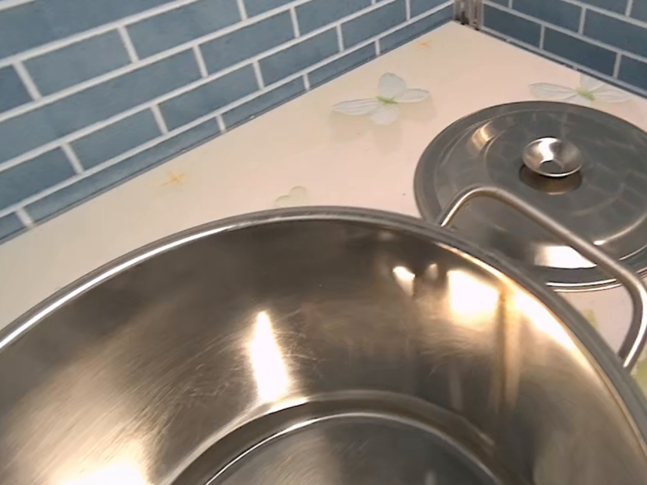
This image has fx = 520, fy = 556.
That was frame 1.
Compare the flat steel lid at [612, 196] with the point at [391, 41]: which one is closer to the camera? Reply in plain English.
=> The flat steel lid at [612, 196] is closer.
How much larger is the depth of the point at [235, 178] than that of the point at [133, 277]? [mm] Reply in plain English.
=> Just about 320 millimetres.
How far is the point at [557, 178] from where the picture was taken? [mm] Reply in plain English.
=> About 442 millimetres.
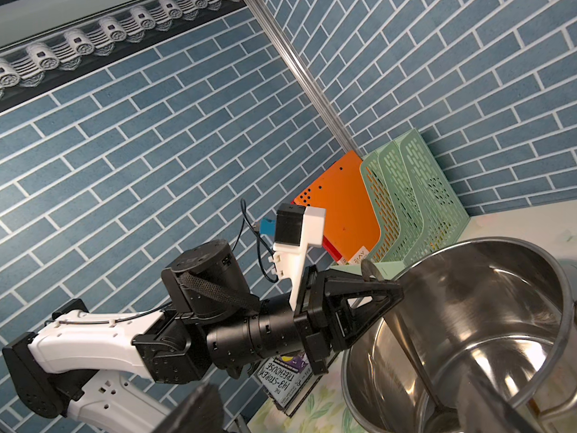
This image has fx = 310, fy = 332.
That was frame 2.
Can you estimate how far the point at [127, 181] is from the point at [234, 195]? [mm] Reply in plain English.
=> I get 246 millimetres.
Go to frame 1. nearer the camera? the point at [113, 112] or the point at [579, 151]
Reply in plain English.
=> The point at [579, 151], I think.
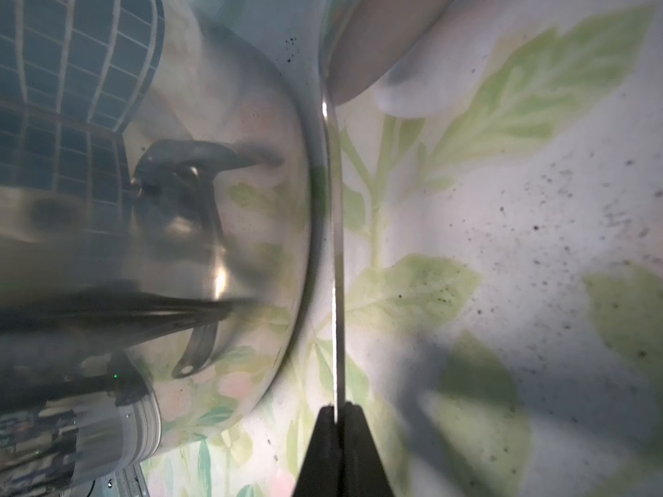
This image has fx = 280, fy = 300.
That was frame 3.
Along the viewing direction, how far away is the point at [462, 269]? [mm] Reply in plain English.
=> Close to 91 millimetres.
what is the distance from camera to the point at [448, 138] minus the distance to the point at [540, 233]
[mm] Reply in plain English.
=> Just about 21 millimetres.
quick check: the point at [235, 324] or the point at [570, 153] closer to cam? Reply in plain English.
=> The nearer one is the point at [570, 153].
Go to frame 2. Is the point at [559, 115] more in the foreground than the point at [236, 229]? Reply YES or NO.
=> YES
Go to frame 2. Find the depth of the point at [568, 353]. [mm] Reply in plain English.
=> It's about 219 millimetres away.
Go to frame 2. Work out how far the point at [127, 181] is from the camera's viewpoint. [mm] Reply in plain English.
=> It's 790 millimetres away.
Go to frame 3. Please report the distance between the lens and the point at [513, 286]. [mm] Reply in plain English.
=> About 81 millimetres.
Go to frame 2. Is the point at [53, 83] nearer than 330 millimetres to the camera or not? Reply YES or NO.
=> NO
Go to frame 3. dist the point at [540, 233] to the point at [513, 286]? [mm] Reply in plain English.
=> They're about 16 millimetres apart.
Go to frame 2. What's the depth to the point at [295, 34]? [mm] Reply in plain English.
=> That's 902 millimetres.
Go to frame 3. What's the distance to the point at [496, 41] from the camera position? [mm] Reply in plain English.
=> The depth is 92 millimetres.
